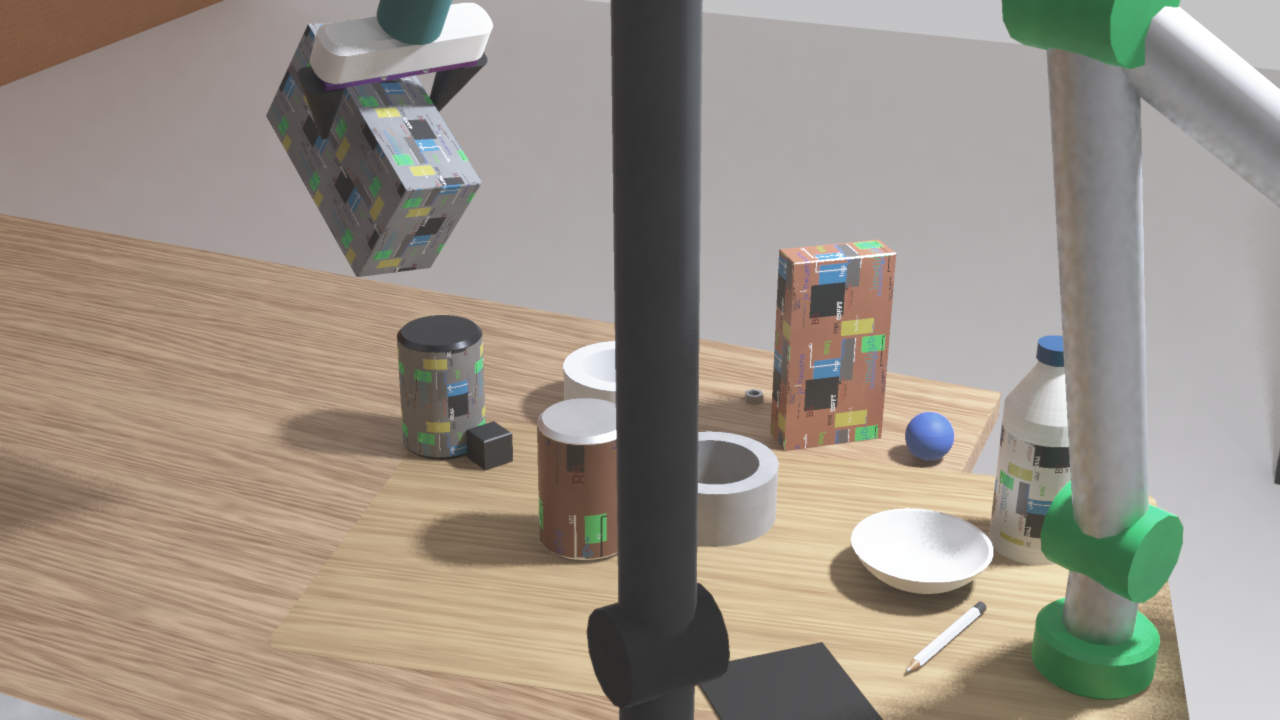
(1) What is the depth value of the cube seen at x=489, y=445 (centimeters)? Roughly is fine. Digits only.
Solution: 136
(2) What is the depth value of the surface at x=761, y=463 (centimeters)? Roughly is fine. Digits only.
Solution: 129
(3) What is the depth value of the box seen at x=831, y=343 (centimeters)? Roughly is fine. Digits only.
Solution: 138
(4) What is the depth value of the can seen at x=440, y=384 (centimeters)? Roughly is fine. Digits only.
Solution: 135
